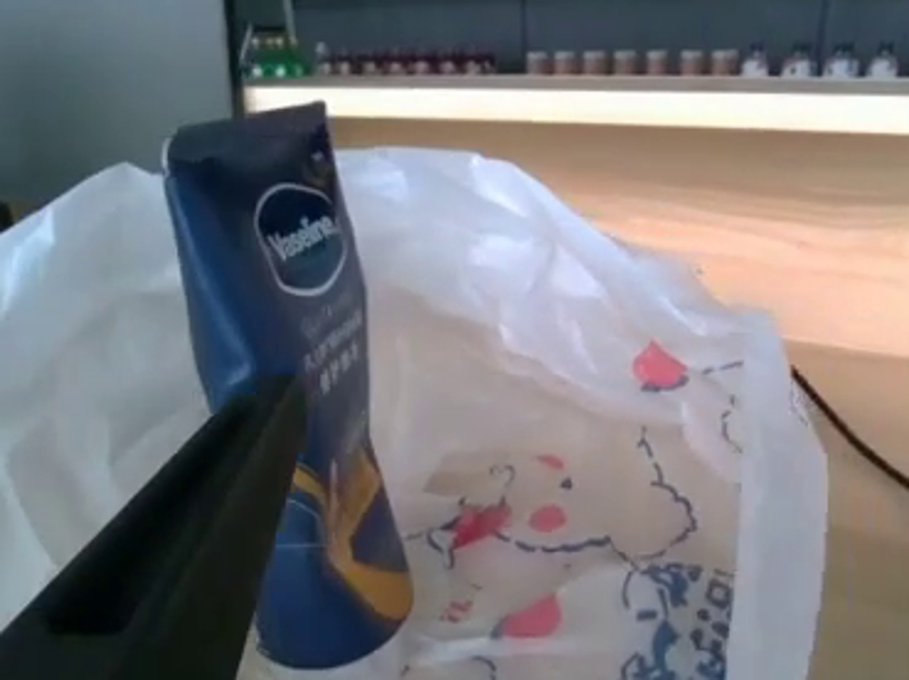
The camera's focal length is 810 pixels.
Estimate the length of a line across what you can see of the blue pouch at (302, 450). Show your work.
Physical size ≈ 16.6 cm
Edges: (244, 119), (340, 665)
Apparent size = √((340 − 244)² + (665 − 119)²) = 554 px
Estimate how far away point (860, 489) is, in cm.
39.8
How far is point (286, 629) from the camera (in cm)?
25.1
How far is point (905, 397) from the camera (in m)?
0.485
